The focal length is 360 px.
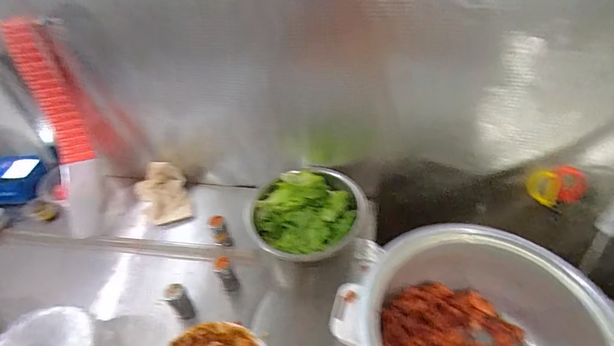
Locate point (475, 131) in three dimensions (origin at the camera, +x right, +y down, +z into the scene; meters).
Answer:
(0.357, -0.088, 0.760)

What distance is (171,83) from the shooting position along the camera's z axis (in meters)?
0.888

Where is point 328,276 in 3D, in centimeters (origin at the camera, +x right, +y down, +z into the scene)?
(4.5, 22.2, 76.8)

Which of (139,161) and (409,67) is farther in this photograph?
(139,161)

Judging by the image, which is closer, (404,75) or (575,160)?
(575,160)

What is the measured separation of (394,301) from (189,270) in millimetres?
487

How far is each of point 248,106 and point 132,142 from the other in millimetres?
361

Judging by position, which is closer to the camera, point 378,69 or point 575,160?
point 575,160

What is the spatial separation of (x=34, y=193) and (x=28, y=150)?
18.5cm

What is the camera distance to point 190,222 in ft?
3.043

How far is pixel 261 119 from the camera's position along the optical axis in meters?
0.946

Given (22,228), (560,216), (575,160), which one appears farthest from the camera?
(22,228)

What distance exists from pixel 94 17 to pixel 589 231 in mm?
1233

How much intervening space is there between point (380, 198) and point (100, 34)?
796 mm

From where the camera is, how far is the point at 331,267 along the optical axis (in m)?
0.766

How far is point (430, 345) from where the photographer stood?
1.790 feet

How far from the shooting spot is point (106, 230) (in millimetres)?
930

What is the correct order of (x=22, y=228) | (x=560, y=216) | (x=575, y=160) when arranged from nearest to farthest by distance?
(x=575, y=160) → (x=560, y=216) → (x=22, y=228)

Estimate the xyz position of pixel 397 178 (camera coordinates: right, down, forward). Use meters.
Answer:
(0.232, 0.013, 0.914)

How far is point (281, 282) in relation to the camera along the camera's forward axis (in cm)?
79.3

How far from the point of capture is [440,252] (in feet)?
2.005

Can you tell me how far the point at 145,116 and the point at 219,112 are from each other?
0.208m

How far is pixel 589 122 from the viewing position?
0.685 meters
